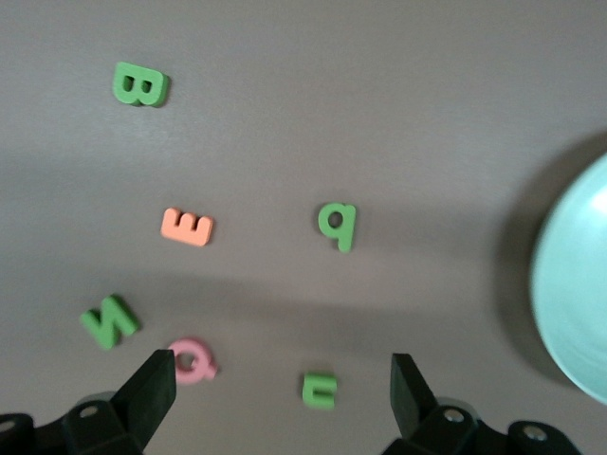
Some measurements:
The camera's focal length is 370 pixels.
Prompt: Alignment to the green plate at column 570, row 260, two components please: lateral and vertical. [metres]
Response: 0.196 m to the right, 0.034 m up

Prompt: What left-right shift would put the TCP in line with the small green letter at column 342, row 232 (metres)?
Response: 0.035 m to the right

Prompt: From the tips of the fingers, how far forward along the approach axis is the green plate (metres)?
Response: around 0.095 m

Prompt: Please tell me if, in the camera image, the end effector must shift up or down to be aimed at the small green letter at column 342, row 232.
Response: up

